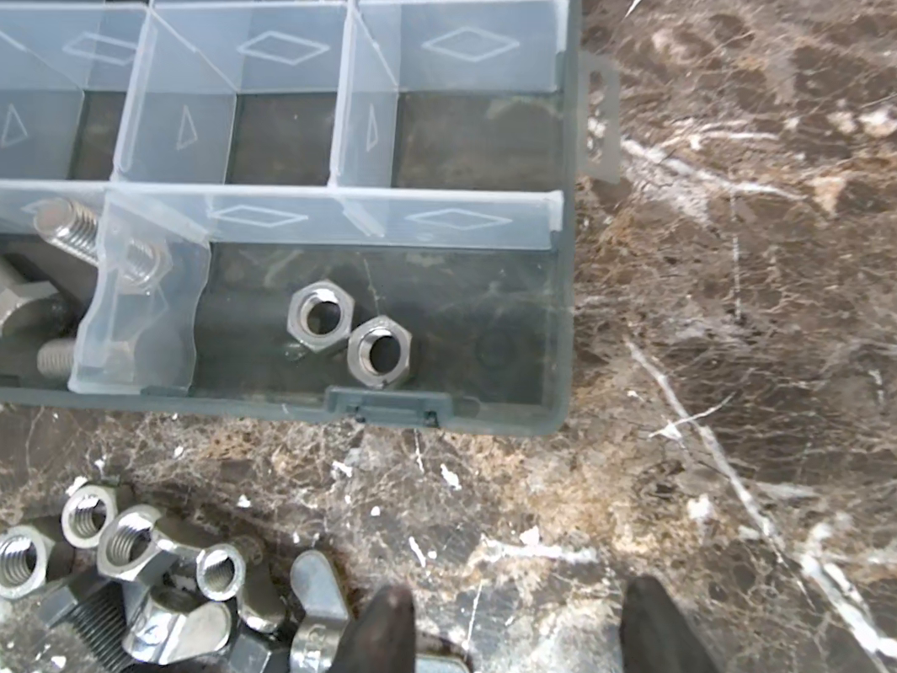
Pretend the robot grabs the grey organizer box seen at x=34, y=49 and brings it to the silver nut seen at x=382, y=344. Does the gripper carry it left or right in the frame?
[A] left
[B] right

B

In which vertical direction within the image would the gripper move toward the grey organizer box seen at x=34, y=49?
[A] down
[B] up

B

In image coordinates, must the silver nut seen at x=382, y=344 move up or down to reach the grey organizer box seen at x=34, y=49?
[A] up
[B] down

A

